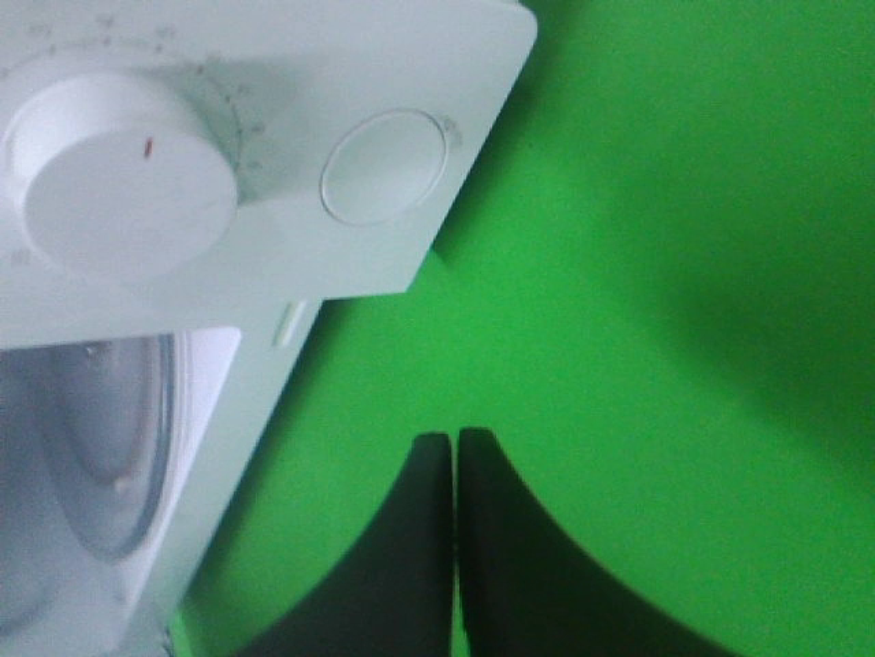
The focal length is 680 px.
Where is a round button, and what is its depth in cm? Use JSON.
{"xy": [386, 164], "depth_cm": 16.8}
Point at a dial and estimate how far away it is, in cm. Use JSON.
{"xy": [125, 179], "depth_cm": 11.9}
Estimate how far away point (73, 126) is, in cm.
11.1
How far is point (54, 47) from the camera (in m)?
0.112
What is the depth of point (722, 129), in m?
0.148
